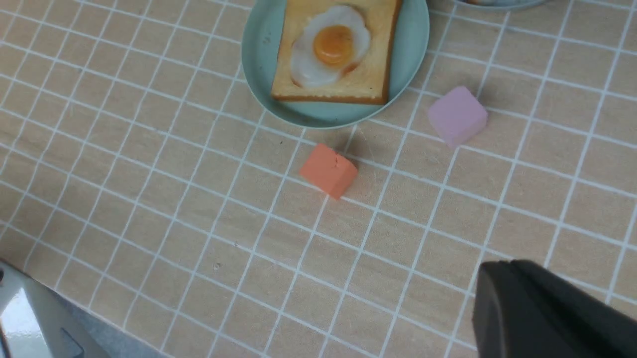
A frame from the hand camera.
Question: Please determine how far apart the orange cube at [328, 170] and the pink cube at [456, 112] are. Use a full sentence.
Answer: The straight-line distance between the orange cube at [328, 170] and the pink cube at [456, 112] is 0.117 m.

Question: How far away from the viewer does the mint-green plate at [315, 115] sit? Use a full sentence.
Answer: The image puts the mint-green plate at [315, 115] at a depth of 0.442 m.

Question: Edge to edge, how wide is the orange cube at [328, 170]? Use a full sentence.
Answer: From the image, the width of the orange cube at [328, 170] is estimated at 0.044 m.

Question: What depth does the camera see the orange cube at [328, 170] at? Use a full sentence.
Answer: Relative to the camera, the orange cube at [328, 170] sits at a depth of 0.392 m.

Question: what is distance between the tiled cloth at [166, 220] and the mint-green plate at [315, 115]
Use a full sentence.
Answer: Measured point to point, the tiled cloth at [166, 220] and the mint-green plate at [315, 115] are 0.186 m apart.

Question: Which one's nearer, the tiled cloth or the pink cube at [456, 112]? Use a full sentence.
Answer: Of the tiled cloth and the pink cube at [456, 112], the one in front from the camera's view is the pink cube.

